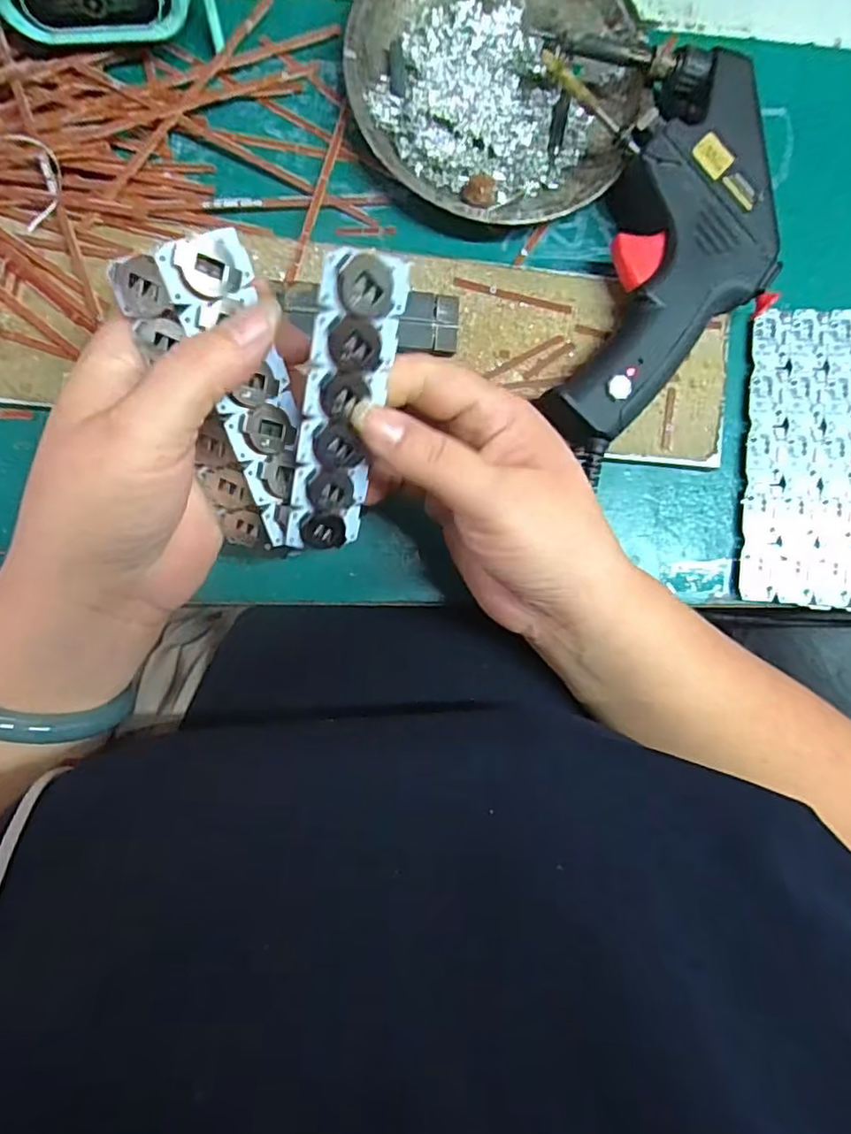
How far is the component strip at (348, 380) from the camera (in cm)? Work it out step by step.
Opposite edges: (370, 249), (308, 548)
True span ≈ 10.7 cm
Span in pixels = √((370 - 308)² + (548 - 249)²) = 305 px
Focal length ≈ 620 px
Distance from the camera = focal length · true span / span in pixels = 620 · 10.7 / 305 = 21.8 cm
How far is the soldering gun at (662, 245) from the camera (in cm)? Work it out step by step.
Opposite edges: (606, 42), (594, 485)
True span ≈ 21.0 cm
Span in pixels = √((606 - 594)² + (485 - 42)²) = 443 px
Distance from the camera = focal length · true span / span in pixels = 620 · 21.0 / 443 = 29.4 cm
